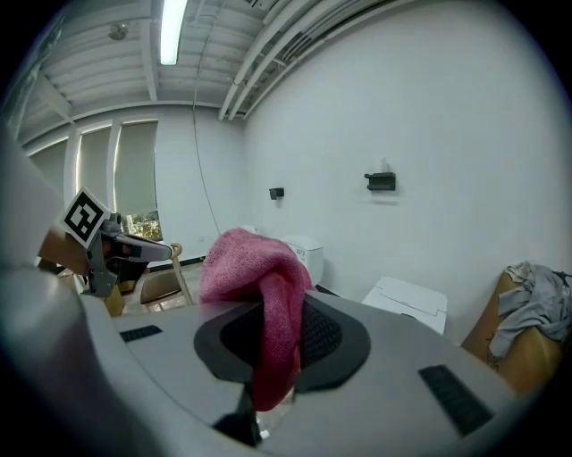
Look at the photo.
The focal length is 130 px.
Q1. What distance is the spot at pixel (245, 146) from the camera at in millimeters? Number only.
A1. 2177

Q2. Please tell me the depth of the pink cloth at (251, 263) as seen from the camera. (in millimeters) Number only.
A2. 78

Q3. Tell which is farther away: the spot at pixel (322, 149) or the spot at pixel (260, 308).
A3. spot at pixel (322, 149)

